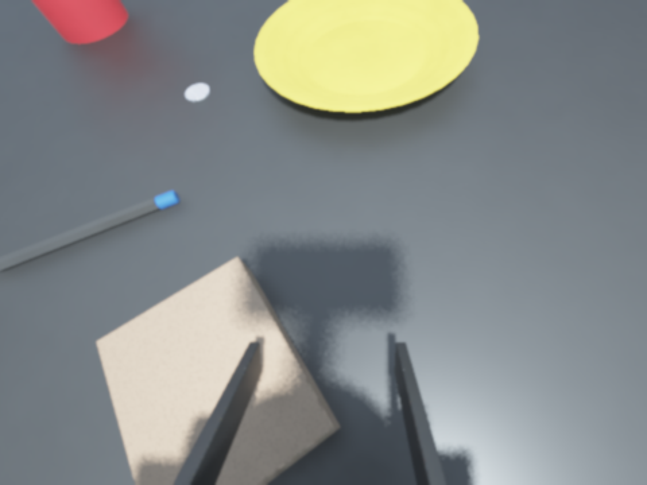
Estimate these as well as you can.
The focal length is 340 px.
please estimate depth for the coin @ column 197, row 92 32.6 cm
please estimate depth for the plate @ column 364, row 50 31.5 cm
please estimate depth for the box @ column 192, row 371 18.0 cm
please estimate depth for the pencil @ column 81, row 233 25.9 cm
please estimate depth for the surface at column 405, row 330 19.2 cm
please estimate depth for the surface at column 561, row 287 18.7 cm
